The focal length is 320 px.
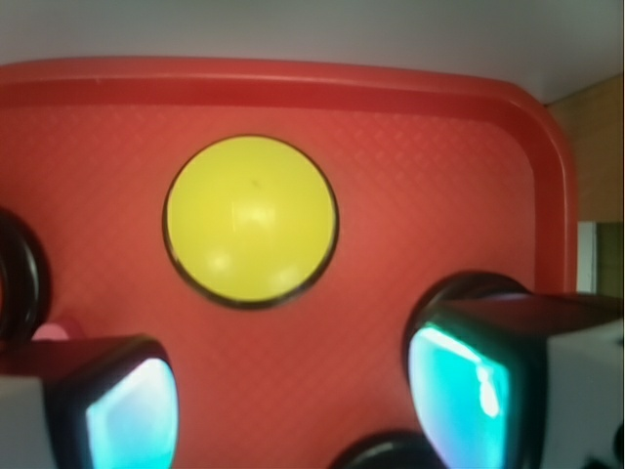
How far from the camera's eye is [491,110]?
0.589 feet

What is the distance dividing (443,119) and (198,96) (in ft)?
0.452

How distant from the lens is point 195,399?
0.167m

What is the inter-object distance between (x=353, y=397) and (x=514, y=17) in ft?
0.647

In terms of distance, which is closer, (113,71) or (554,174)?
(113,71)

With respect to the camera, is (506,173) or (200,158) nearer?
(200,158)

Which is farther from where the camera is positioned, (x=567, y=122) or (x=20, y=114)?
(x=567, y=122)

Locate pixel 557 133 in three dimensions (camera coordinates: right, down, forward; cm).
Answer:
(15.3, -6.2, 17.7)

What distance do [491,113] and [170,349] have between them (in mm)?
222

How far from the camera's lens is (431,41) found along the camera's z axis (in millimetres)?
144

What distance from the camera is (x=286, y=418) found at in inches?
6.76

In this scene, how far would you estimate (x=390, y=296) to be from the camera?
17.8 cm

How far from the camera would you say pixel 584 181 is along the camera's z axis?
172 millimetres

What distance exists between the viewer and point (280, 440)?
0.562 feet

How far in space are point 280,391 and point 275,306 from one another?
1.84 inches

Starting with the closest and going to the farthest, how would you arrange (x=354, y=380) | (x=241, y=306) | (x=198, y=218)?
1. (x=198, y=218)
2. (x=241, y=306)
3. (x=354, y=380)

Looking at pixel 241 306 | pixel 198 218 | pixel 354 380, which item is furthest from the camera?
pixel 354 380

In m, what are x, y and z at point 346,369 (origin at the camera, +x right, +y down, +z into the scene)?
(0.027, 0.072, 0.175)

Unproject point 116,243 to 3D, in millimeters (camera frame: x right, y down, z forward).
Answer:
(-92, 2, 162)

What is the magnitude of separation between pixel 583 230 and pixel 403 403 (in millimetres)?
166

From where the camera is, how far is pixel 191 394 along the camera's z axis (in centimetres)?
16.6

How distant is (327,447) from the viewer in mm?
174

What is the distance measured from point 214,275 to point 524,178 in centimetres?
19.0
